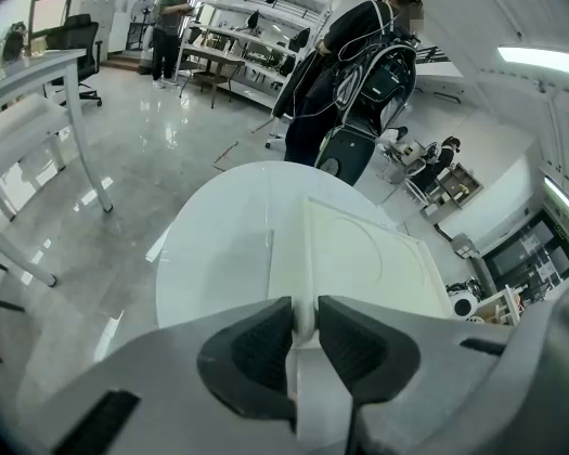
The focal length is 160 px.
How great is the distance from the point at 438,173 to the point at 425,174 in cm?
28.3

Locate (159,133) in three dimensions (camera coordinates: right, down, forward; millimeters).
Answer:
(-1220, -875, 1261)

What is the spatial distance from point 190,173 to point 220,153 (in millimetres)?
394

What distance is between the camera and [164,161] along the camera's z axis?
112.3cm

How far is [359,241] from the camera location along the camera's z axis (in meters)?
0.16

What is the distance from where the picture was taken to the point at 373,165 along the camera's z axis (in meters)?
3.07

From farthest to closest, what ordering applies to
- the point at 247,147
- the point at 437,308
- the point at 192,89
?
the point at 192,89, the point at 247,147, the point at 437,308

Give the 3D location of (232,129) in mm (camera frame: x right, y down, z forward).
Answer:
(-621, -1122, 1697)

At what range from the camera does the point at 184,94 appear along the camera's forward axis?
5.937ft

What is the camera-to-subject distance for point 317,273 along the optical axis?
128 millimetres

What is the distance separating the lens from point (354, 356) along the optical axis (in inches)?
2.71

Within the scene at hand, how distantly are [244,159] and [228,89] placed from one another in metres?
1.75

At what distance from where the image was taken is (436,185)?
2.75m

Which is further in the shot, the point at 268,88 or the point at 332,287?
the point at 268,88

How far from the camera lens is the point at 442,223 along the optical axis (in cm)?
276.0

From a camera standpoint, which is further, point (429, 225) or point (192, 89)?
point (429, 225)

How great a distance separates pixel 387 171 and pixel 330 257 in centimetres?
386.3
